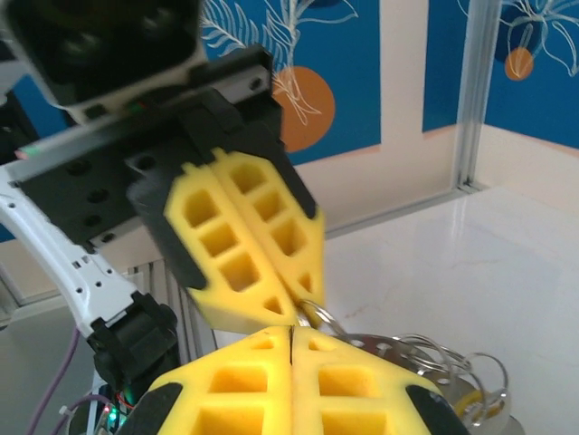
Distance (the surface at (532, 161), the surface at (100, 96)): 33 inches
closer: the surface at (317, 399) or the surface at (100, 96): the surface at (317, 399)
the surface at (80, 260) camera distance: 15 inches
